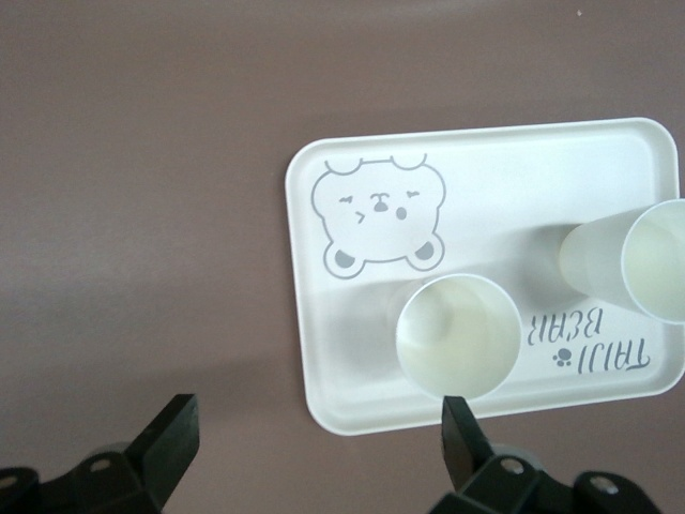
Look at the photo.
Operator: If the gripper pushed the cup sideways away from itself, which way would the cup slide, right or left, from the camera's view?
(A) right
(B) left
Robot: A
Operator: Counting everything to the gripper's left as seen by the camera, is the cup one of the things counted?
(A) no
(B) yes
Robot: A
